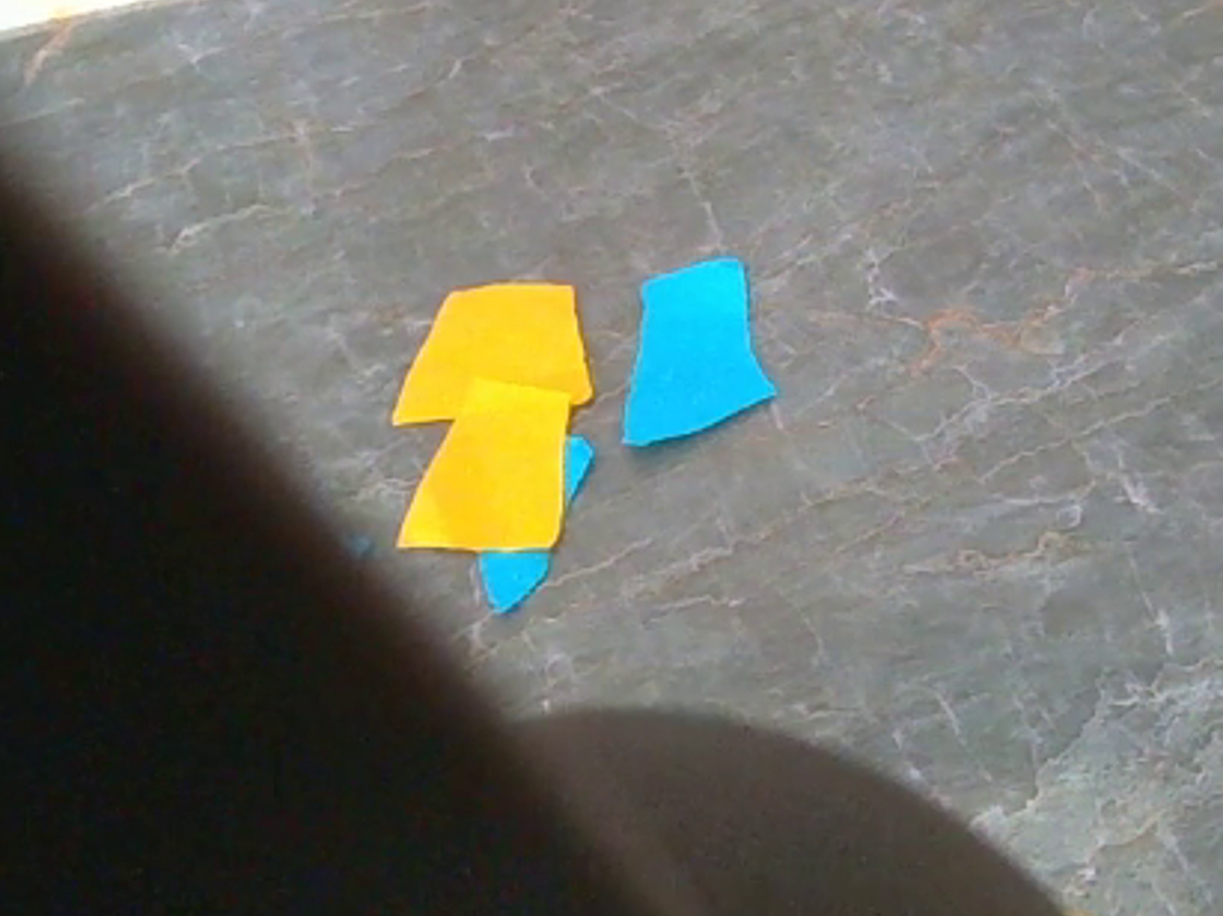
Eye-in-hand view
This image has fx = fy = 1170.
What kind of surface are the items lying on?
A grey, marble-patterned surface

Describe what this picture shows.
Flat yellow-orange and blue pieces lie on a veined grey surface, some of them overlapping, with large dark blurry shapes blocking the left and bottom of the view.

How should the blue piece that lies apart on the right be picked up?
Pinch it gently near an edge, since it is thin and lies flat.

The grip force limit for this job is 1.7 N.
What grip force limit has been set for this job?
The grip force limit is 1.7 N.

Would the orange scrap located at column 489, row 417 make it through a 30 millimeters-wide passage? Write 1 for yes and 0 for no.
0

